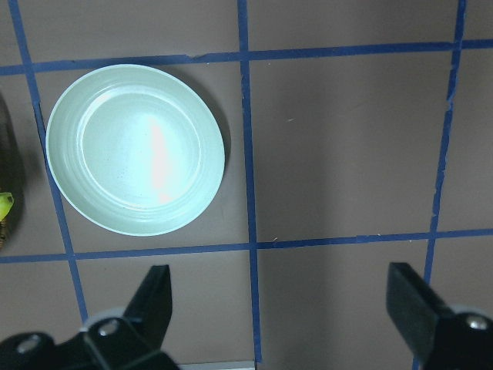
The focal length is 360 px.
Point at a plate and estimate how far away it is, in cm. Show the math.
Pixel: (135, 146)
Endpoints: (46, 150), (223, 150)
Span in pixels = 223 - 46 = 177 px
True span ≈ 19.8 cm
Depth = focal length * true span / span in pixels = 360 * 19.8 / 177 = 40.3 cm
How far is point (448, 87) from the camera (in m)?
0.420
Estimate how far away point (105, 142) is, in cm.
42.1
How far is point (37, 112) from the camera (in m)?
0.413
